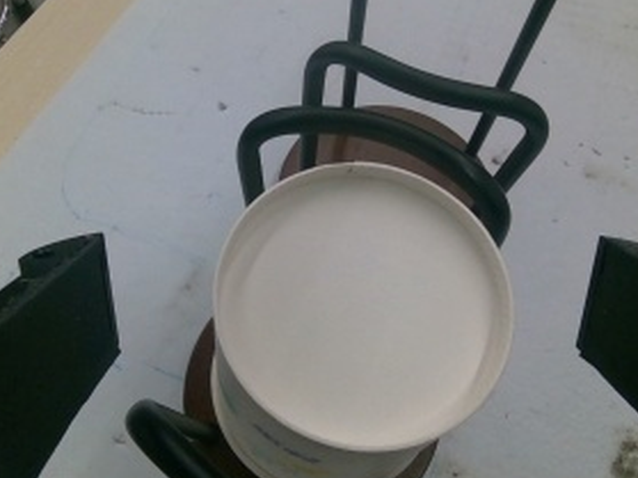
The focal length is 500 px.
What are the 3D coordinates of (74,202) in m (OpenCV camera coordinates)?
(-0.125, -0.019, 0.247)

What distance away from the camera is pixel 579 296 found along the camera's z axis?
0.782ft

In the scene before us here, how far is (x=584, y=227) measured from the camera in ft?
0.841

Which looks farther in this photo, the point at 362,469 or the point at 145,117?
the point at 145,117

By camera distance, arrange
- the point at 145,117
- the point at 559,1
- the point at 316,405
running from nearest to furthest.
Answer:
the point at 316,405 < the point at 145,117 < the point at 559,1

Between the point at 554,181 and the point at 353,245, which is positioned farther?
the point at 554,181

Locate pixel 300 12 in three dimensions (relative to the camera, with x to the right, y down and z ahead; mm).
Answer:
(-12, -145, 318)

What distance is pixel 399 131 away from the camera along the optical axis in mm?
113

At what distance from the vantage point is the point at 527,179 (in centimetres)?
26.8

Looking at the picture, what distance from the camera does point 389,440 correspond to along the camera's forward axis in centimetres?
7.9

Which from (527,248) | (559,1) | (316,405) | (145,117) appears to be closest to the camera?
(316,405)

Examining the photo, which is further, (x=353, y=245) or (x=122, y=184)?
(x=122, y=184)

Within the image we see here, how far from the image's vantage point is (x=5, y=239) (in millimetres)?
236

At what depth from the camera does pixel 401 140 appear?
11.4cm

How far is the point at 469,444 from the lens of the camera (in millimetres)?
204

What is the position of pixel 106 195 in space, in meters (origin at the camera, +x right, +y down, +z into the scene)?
(-0.109, -0.022, 0.250)

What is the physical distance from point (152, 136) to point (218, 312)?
0.208m

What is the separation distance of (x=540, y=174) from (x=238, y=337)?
23.2cm

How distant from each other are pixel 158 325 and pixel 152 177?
0.081 metres

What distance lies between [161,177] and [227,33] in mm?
111

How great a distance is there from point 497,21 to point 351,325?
305mm

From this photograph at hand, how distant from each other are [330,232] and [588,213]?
0.213 m

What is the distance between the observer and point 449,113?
0.286 meters
